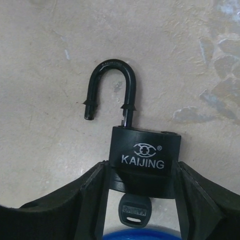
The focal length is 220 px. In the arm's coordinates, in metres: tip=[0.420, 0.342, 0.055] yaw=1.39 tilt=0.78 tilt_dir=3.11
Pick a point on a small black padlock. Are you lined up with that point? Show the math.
Small black padlock: at (145, 155)
Going straight down, the gripper lands at: (143, 172)
Gap right in the image ≈ 0.002 m
Gap up in the image ≈ 0.013 m
Image right, in the arm's axes = (cos(yaw), sin(yaw)) = (cos(1.39), sin(1.39)) = (0.180, 0.984)
Image up, in the arm's axes = (-sin(yaw), cos(yaw)) = (-0.984, 0.180)
Move = gap right · image right + gap up · image up = 0.002 · (0.180, 0.984) + 0.013 · (-0.984, 0.180) = (-0.012, 0.004) m
Goal = tip + move = (0.420, 0.342) + (-0.012, 0.004) = (0.408, 0.346) m
Length of the move = √((-0.012)² + 0.004²) = 0.013 m
Lined up (within 0.02 m)? 0.013 < 0.02, so yes
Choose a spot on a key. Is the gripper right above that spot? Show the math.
Key: at (133, 209)
Going straight down, the gripper lands at: (143, 172)
Gap right in the image ≈ -0.010 m
Gap up in the image ≈ -0.032 m
Image right, in the arm's axes = (cos(yaw), sin(yaw)) = (cos(1.39), sin(1.39)) = (0.180, 0.984)
Image up, in the arm's axes = (-sin(yaw), cos(yaw)) = (-0.984, 0.180)
Move = gap right · image right + gap up · image up = -0.010 · (0.180, 0.984) + (-0.032) · (-0.984, 0.180) = (0.030, -0.016) m
Goal = tip + move = (0.420, 0.342) + (0.030, -0.016) = (0.450, 0.326) m
Length of the move = √(0.030² + (-0.016)²) = 0.034 m
Lined up (within 0.02 m)? 0.034 ≥ 0.02, so no
